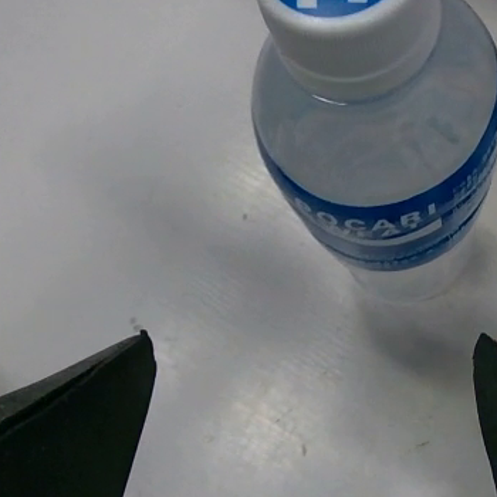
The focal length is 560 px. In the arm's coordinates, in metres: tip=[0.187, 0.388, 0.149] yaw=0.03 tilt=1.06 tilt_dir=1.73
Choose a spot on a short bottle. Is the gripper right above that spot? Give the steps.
Short bottle: at (381, 91)
Going straight down, the gripper lands at: (382, 365)
Offset right in the image ≈ 0.027 m
Offset up in the image ≈ 0.042 m
Image right, in the arm's axes = (cos(yaw), sin(yaw)) = (cos(0.03), sin(0.03)) = (1.000, 0.030)
Image up, in the arm's axes = (-sin(yaw), cos(yaw)) = (-0.030, 1.000)
Move = offset right * image right + offset up * image up = 0.027 * (1.000, 0.030) + 0.042 * (-0.030, 1.000) = (0.026, 0.043) m
Goal = tip + move = (0.187, 0.388) + (0.026, 0.043) = (0.213, 0.431) m
Length of the move = sqrt(0.026^2 + 0.043^2) = 0.050 m
Lined up (within 0.02 m)? 0.050 >= 0.02, so no
